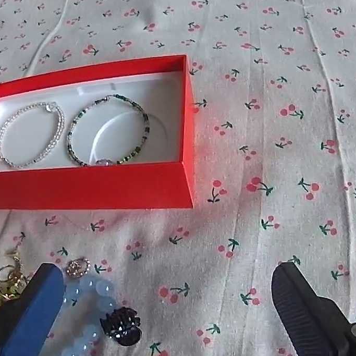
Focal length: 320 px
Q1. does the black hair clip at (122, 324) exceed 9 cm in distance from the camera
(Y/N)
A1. Y

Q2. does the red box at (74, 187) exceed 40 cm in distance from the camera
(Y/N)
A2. N

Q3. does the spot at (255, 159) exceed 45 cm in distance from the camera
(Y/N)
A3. N

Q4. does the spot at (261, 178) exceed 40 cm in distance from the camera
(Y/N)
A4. N

